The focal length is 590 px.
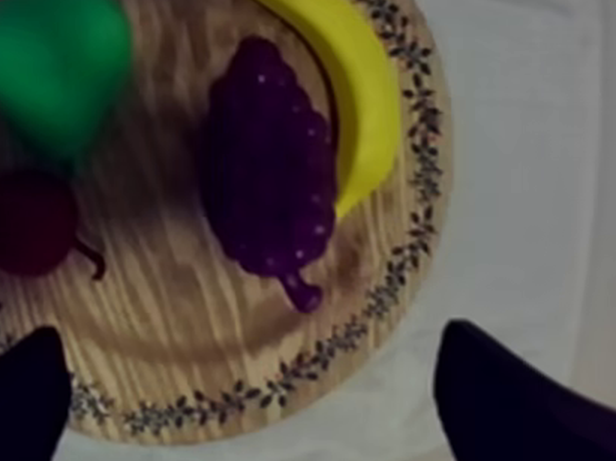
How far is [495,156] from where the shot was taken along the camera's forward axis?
37.9 cm

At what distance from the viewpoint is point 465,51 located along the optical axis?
13.85 inches

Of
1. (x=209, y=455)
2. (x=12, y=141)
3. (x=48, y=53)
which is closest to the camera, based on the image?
(x=48, y=53)

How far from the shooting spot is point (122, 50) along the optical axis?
220 mm

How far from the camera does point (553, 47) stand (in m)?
0.392

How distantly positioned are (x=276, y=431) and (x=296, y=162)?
6.66 inches

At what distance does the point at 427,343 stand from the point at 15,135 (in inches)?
11.06

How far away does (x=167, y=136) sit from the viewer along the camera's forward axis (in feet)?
0.907

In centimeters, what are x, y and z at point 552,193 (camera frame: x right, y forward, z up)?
(18.5, 41.5, 2.7)

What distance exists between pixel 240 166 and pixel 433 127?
0.449 feet

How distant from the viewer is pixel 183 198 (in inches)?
11.26

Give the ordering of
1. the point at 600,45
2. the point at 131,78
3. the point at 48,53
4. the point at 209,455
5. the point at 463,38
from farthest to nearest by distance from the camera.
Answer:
the point at 600,45, the point at 463,38, the point at 209,455, the point at 131,78, the point at 48,53

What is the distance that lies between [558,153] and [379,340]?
7.96 inches

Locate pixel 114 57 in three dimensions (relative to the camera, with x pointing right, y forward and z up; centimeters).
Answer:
(-7.7, 21.7, 6.9)

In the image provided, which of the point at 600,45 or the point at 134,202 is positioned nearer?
the point at 134,202

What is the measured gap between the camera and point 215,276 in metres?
0.299

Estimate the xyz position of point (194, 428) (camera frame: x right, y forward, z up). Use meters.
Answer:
(-0.061, 0.300, -0.108)

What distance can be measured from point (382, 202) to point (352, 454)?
16.9cm

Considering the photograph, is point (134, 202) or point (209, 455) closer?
point (134, 202)

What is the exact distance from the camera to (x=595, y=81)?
421 millimetres

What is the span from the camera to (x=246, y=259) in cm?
26.7

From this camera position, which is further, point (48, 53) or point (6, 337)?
point (6, 337)

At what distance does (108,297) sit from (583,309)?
38.6 centimetres
